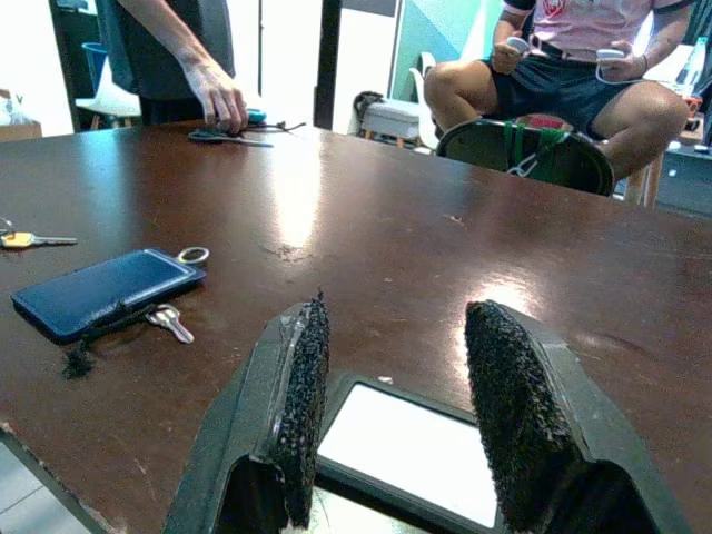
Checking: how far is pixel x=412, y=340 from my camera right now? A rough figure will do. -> The estimated depth of pixel x=412, y=340 from the camera is 293 millimeters.
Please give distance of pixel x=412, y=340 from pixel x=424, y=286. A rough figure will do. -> Pixel x=424, y=286 lies at a distance from pixel x=412, y=340 of about 79 millimeters.
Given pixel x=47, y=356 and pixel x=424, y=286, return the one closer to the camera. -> Pixel x=47, y=356 and pixel x=424, y=286 differ in depth, and the closer of them is pixel x=47, y=356.
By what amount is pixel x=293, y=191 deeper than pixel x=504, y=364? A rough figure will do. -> Along the optical axis, pixel x=293, y=191 is offset behind pixel x=504, y=364 by 475 millimeters.
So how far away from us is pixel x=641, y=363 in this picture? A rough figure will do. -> From where the picture was taken, pixel x=641, y=363 is about 280 millimeters away.
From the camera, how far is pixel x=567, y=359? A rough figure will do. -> Looking through the camera, pixel x=567, y=359 is about 82 millimeters away.
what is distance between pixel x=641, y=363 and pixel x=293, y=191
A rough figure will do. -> The 3D distance between pixel x=641, y=363 and pixel x=293, y=191 comes to 411 millimeters.
